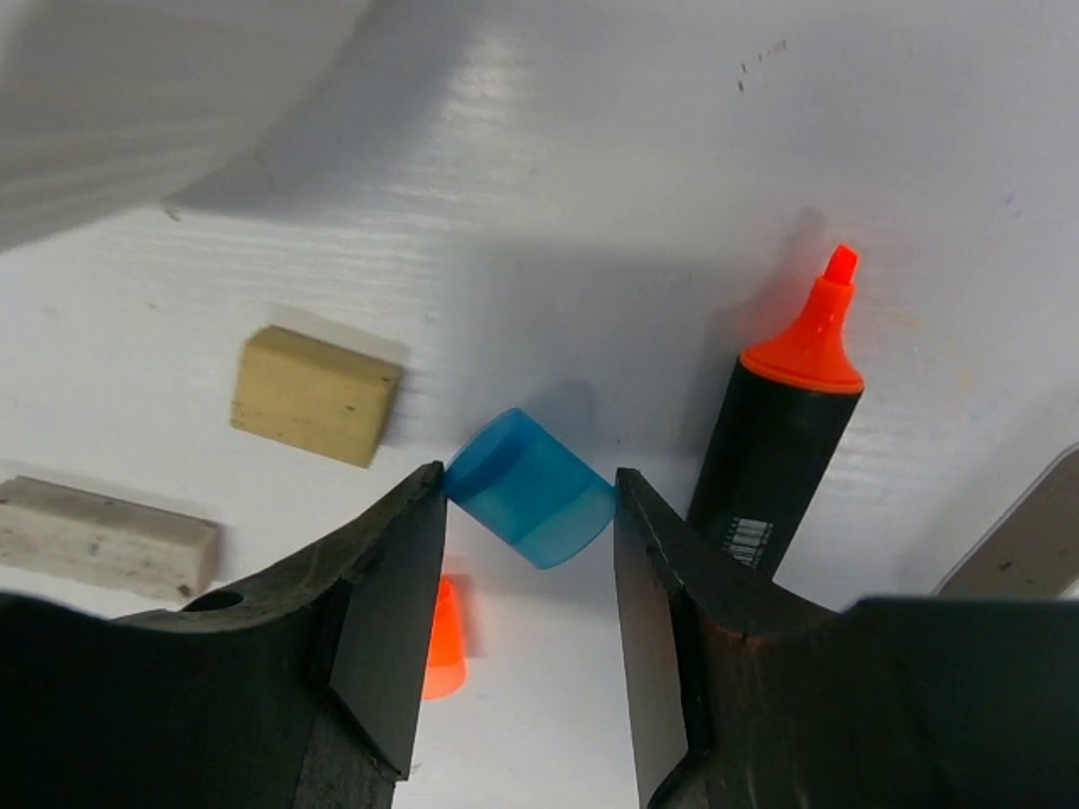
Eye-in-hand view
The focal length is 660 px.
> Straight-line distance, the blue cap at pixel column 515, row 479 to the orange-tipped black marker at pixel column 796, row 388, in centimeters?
Estimated: 6.2 centimeters.
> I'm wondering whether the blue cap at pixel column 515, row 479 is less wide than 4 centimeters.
Yep.
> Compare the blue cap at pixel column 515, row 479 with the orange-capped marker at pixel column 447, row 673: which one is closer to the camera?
That would be the blue cap.
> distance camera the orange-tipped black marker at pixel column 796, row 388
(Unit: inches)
5.4 inches, roughly.
